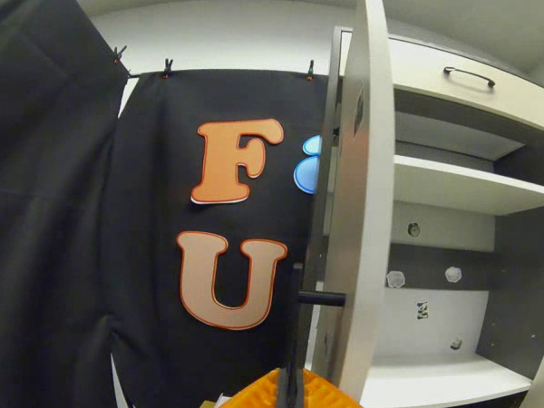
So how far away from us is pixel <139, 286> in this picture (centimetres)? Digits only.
67.6
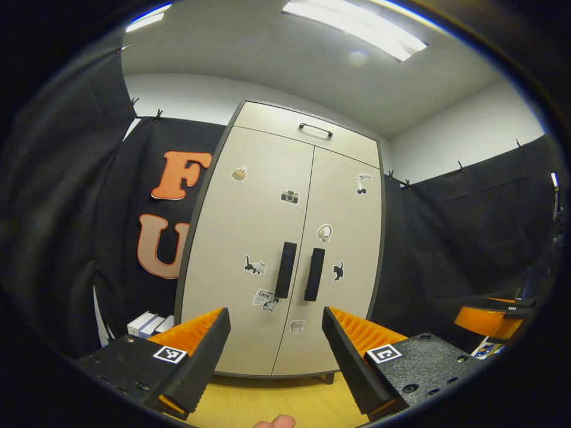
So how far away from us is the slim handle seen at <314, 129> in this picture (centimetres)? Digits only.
57.2
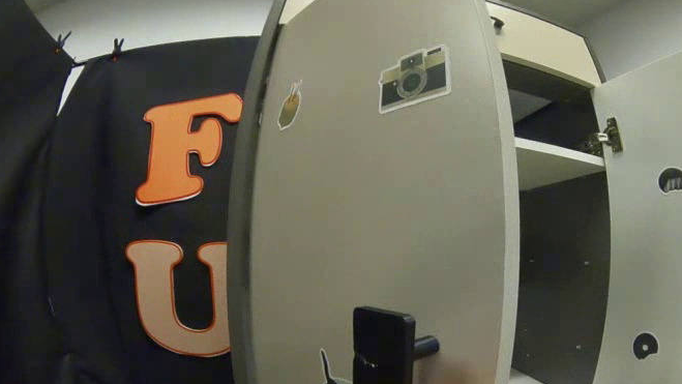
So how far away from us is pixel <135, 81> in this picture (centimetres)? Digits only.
60.0
